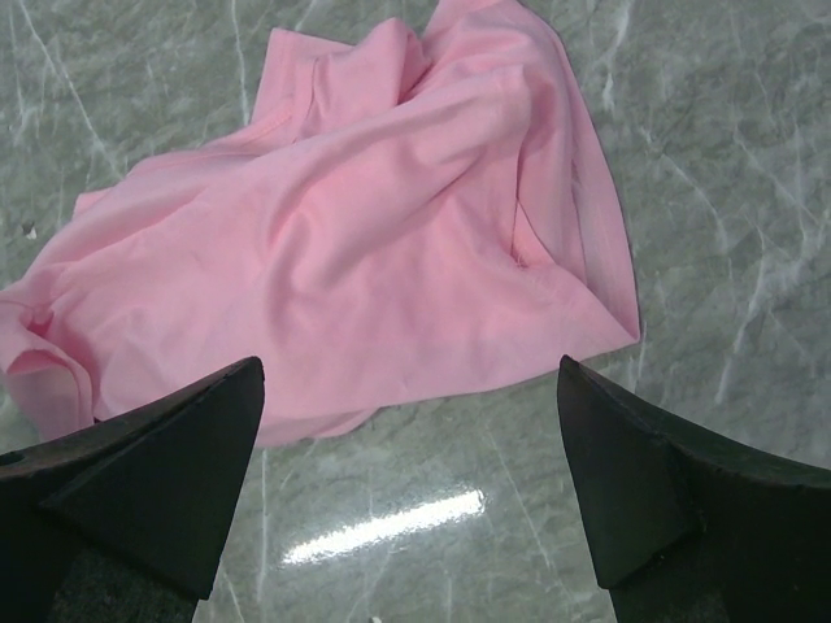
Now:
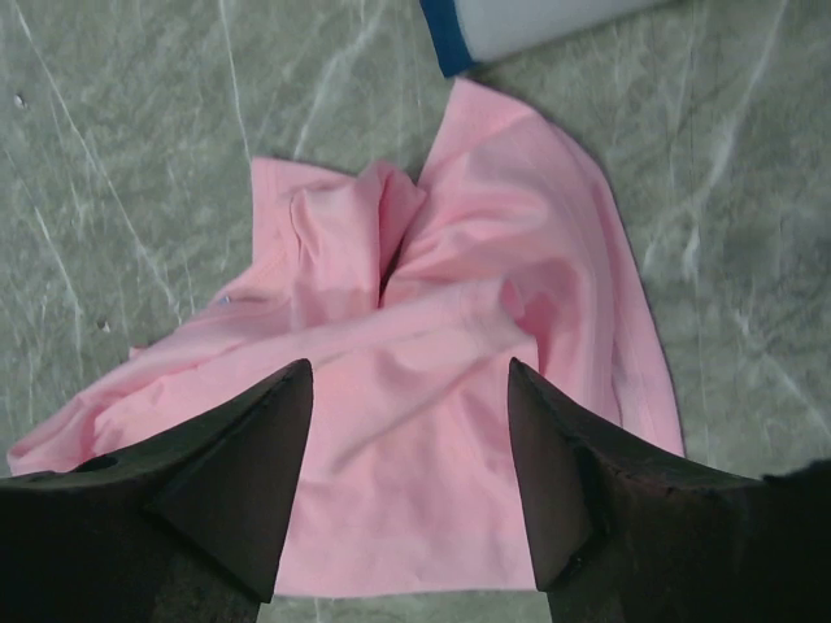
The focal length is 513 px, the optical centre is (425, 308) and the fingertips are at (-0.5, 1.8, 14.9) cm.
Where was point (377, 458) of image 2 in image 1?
[371, 268]
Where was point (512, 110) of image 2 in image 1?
out of view
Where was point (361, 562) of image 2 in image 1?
[350, 370]
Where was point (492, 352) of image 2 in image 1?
[504, 136]
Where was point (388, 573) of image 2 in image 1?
[377, 379]
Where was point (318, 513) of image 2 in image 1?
[310, 321]
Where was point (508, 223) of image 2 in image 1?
[502, 55]
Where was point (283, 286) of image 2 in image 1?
[284, 139]
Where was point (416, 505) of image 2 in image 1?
[406, 312]
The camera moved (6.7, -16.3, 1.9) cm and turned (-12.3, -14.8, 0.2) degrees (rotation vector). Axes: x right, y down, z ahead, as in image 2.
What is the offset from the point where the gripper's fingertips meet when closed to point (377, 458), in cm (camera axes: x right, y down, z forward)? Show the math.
In image 1: (371, 268)
Lens distortion: small
Corrected for the turn = (371, 268) rotated by (12.3, 14.8, -0.2) degrees = (505, 152)
Parallax in y = 152 - 458 = -306 px
Pixels from centre = 152 - 308 = -156 px
Depth = (focal length * move down - pixels from centre * move ahead) / parallax = (513 * (-16.3) - (-156) * 1.9) / (-306) = (-8361.9 - (-296.4)) / (-306) = -8065.5 / (-306) = 26.4 cm
Right of the camera = (x - centre x) * depth / focal length = (377 - 425) * 26.4 / 513 = -2.5 cm
Down from the camera = (y - centre y) * depth / focal length = (458 - 308) * 26.4 / 513 = 7.7 cm
Offset = (right, down, depth) - fingertips = (-2.5, 7.7, 26.4) - (-0.5, 1.8, 14.9) = (-2.0, 5.9, 11.5) cm
Would the fingertips close on that exact spot? no
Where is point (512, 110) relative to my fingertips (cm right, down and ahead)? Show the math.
In image 1: out of view, so can't triangulate
Depth by eye ≈ 22.5 cm
Right of the camera = (x - centre x) * depth / focal length = (512 - 425) * 22.5 / 513 = 3.8 cm
Down from the camera = (y - centre y) * depth / focal length = (110 - 308) * 22.5 / 513 = -8.7 cm
Offset = (right, down, depth) - fingertips = (3.8, -8.7, 22.5) - (-0.5, 1.8, 14.9) = (4.3, -10.5, 7.6) cm
Would the fingertips close on that exact spot? no
